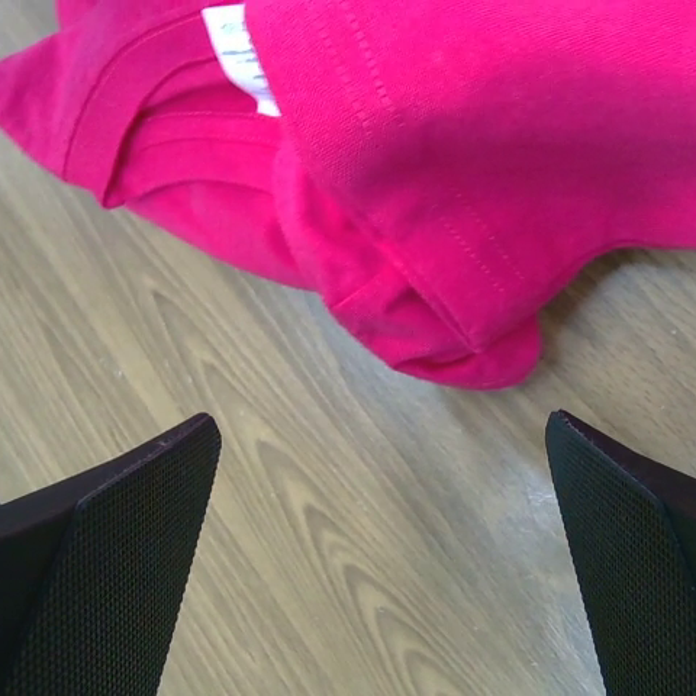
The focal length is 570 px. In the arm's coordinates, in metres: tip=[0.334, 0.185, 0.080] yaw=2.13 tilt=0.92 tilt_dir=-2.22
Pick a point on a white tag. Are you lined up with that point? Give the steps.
White tag: pixel (221, 29)
Spot straight below the gripper: (460, 398)
Error right in the image ≈ -0.061 m
Error up in the image ≈ 0.122 m
Image right, in the arm's axes = (cos(yaw), sin(yaw)) = (cos(2.13), sin(2.13)) = (-0.531, 0.848)
Image up, in the arm's axes = (-sin(yaw), cos(yaw)) = (-0.848, -0.531)
Move = error right × image right + error up × image up = -0.061 × (-0.531, 0.848) + 0.122 × (-0.848, -0.531) = (-0.071, -0.117) m
Target = tip + move = (0.334, 0.185) + (-0.071, -0.117) = (0.263, 0.068) m
Distance to move = √((-0.071)² + (-0.117)²) = 0.137 m
Lined up (within 0.02 m)? 0.137 ≥ 0.02, so no
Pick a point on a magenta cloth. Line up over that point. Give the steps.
Magenta cloth: pixel (460, 151)
Spot straight below the gripper: (460, 398)
Error right in the image ≈ 0.026 m
Error up in the image ≈ 0.065 m
Image right, in the arm's axes = (cos(yaw), sin(yaw)) = (cos(2.13), sin(2.13)) = (-0.531, 0.848)
Image up, in the arm's axes = (-sin(yaw), cos(yaw)) = (-0.848, -0.531)
Move = error right × image right + error up × image up = 0.026 × (-0.531, 0.848) + 0.065 × (-0.848, -0.531) = (-0.069, -0.012) m
Target = tip + move = (0.334, 0.185) + (-0.069, -0.012) = (0.265, 0.173) m
Distance to move = √((-0.069)² + (-0.012)²) = 0.070 m
Lined up before moving (within 0.02 m)? 0.070 ≥ 0.02, so no
